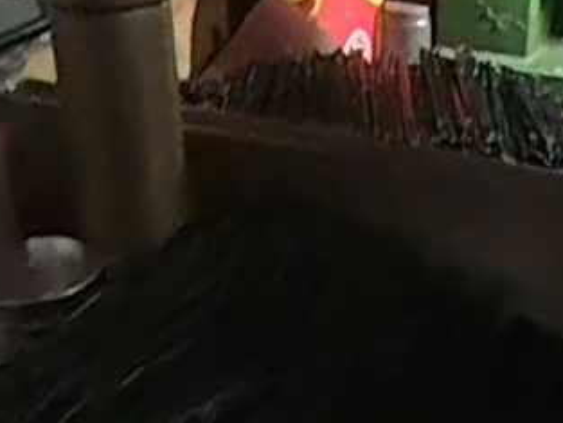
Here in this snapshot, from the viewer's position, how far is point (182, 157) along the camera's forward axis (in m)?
0.613

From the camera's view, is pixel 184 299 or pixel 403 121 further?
pixel 403 121

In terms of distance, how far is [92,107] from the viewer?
23.33 inches

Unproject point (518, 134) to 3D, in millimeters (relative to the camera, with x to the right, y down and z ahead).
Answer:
(188, -62, 845)

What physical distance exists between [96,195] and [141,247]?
3.9 centimetres

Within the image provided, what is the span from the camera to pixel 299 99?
0.894m

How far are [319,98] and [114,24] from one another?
35.6cm

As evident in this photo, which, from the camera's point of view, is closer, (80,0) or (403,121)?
(80,0)

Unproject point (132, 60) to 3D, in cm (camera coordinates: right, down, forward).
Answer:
(-7.8, -7.9, 57.9)

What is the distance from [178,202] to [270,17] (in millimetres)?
351

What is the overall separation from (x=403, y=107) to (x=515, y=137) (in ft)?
0.314

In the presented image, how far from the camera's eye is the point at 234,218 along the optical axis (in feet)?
1.968

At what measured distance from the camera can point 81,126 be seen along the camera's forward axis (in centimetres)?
60.1

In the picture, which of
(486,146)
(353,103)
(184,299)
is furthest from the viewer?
(353,103)

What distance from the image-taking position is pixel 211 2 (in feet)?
3.266

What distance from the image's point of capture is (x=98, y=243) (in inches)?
24.94

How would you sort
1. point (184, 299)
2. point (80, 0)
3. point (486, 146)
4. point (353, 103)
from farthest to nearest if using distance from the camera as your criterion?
point (353, 103), point (486, 146), point (184, 299), point (80, 0)

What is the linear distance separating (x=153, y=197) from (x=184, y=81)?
0.365 m

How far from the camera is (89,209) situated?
625mm

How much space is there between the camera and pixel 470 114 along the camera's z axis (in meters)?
0.863

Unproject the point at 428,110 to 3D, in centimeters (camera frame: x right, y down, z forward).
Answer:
(11.9, -8.1, 86.3)

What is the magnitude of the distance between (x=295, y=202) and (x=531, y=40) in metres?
0.522
